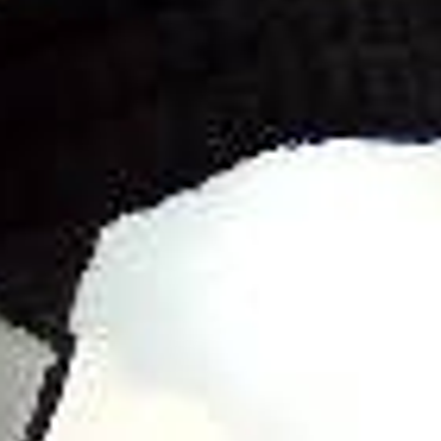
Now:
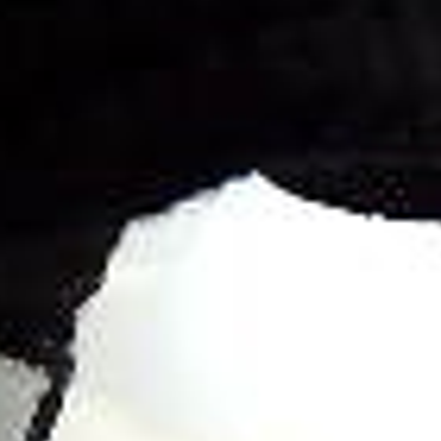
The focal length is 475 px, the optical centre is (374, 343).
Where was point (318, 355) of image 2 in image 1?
out of view
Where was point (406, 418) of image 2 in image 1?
out of view
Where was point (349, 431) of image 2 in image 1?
out of view
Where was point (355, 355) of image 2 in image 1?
out of view
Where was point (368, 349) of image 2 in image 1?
out of view
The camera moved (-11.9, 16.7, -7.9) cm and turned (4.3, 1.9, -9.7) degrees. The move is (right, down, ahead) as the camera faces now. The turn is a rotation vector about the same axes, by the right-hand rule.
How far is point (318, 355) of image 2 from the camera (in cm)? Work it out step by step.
Match in image 1: out of view, so can't triangulate
Estimated depth ≈ 24.8 cm
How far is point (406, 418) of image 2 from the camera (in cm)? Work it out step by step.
Match in image 1: out of view, so can't triangulate
Estimated depth ≈ 28.7 cm
